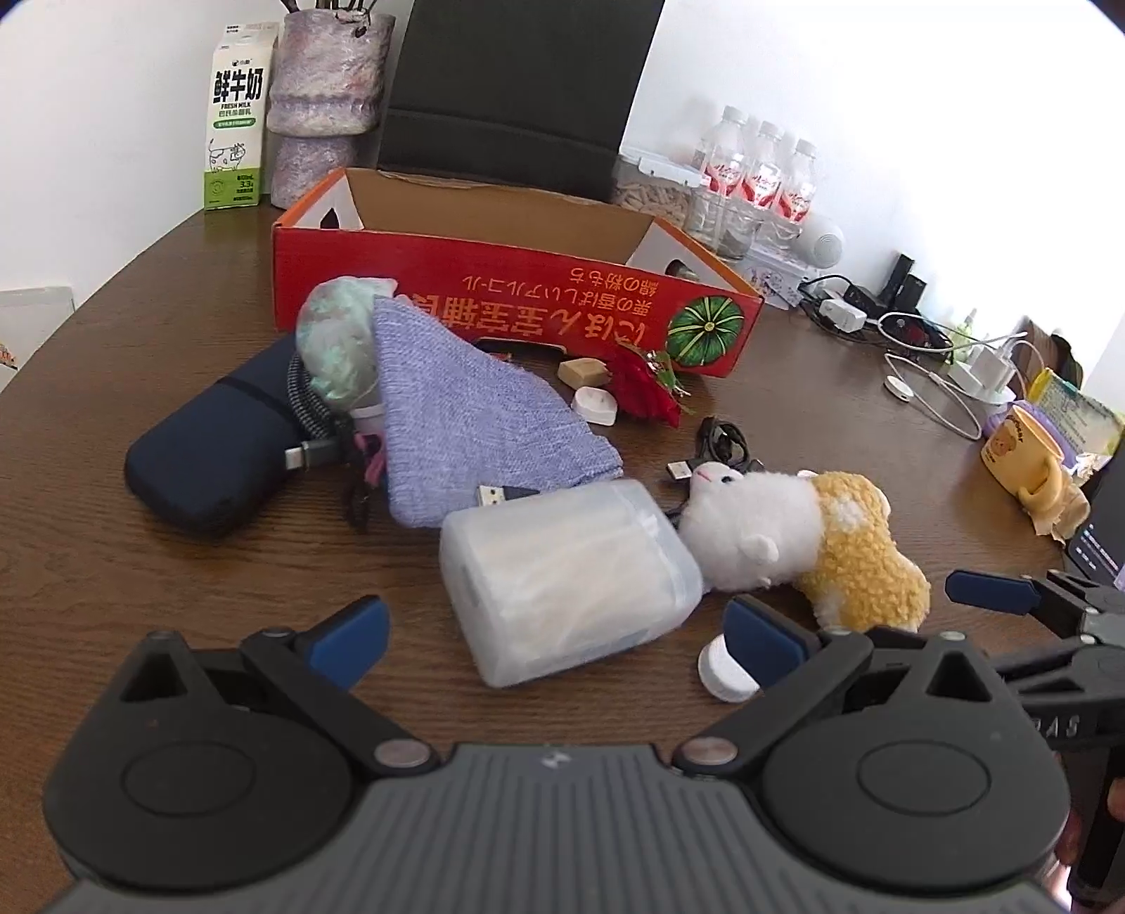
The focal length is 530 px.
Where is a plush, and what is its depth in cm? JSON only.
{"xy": [818, 534], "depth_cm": 22.3}
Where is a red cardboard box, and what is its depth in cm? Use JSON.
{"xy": [521, 264], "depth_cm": 29.3}
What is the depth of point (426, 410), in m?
0.21
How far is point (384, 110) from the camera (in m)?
0.47
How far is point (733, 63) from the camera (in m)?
0.51
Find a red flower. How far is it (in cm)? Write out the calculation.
Location: (634, 385)
Endpoints: (610, 356), (660, 419)
Size in the image = sqrt((660 - 610)^2 + (419 - 356)^2) = 80 px
Actual size ≈ 4.7 cm
Distance from the camera = focal length * actual size / size in the image = 530 * 4.7 / 80 = 31.1 cm
